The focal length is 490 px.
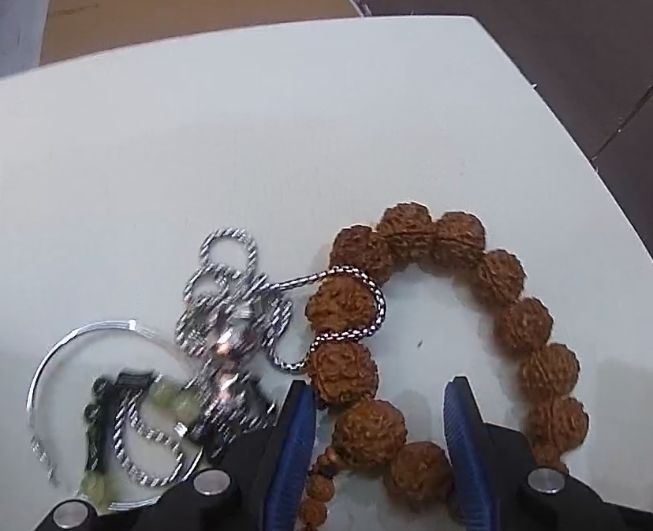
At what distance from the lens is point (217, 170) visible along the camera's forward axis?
6.35 inches

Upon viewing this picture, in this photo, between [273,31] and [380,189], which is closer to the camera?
[380,189]

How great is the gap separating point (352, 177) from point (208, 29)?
86.8cm

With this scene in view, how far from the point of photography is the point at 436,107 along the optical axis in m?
0.197

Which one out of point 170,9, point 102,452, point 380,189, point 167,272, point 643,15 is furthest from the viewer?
point 170,9

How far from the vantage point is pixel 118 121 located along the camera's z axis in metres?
0.163

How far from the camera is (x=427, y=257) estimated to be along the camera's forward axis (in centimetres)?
15.7

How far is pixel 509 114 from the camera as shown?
205 mm

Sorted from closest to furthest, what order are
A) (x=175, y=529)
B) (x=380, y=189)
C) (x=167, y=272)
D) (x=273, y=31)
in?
(x=175, y=529), (x=167, y=272), (x=380, y=189), (x=273, y=31)

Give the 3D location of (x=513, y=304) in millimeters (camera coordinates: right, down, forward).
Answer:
(59, 12, 145)

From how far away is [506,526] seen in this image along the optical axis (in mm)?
68

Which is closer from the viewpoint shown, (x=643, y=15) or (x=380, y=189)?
(x=380, y=189)

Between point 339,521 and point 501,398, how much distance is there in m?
0.063

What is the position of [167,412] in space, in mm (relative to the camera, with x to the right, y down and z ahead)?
(-43, 39, 122)

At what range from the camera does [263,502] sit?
79 mm

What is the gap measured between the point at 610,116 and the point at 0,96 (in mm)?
622

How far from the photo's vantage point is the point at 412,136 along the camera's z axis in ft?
0.611

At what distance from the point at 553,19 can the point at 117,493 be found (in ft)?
2.293

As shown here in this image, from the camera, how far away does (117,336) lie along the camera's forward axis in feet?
0.423

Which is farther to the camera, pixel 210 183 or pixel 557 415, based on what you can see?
pixel 210 183

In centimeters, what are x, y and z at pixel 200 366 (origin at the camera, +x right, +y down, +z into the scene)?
(-3.5, 2.8, 12.9)

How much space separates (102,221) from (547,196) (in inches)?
6.67

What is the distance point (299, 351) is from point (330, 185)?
2.40 inches
